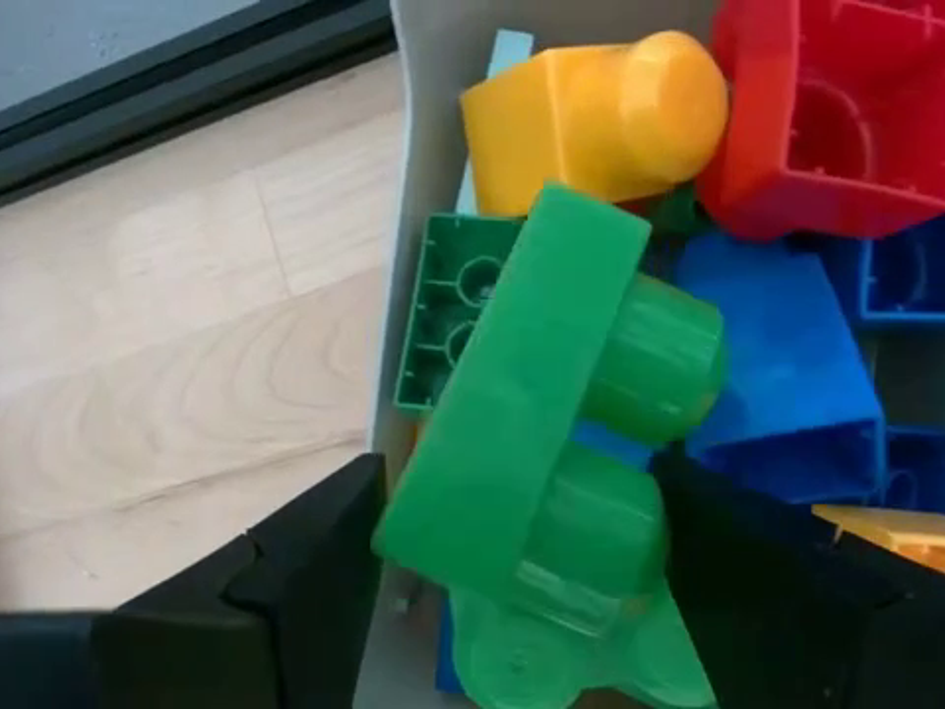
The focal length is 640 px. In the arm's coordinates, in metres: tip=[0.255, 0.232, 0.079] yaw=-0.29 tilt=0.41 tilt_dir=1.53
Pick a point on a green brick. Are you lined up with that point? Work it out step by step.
Green brick: at (548, 453)
Going straight down, the gripper lands at: (512, 472)
Error right in the image: about 0.006 m
Error up in the image: about 0.006 m
Image right, in the arm's axes = (cos(yaw), sin(yaw)) = (cos(-0.29), sin(-0.29)) = (0.958, -0.286)
Image up, in the arm's axes = (-sin(yaw), cos(yaw)) = (0.286, 0.958)
Move = error right * image right + error up * image up = 0.006 * (0.958, -0.286) + 0.006 * (0.286, 0.958) = (0.007, 0.004) m
Target = tip + move = (0.255, 0.232) + (0.007, 0.004) = (0.262, 0.236) m
Distance to move = sqrt(0.007^2 + 0.004^2) = 0.008 m
Lined up (within 0.02 m)? 0.008 < 0.02, so yes
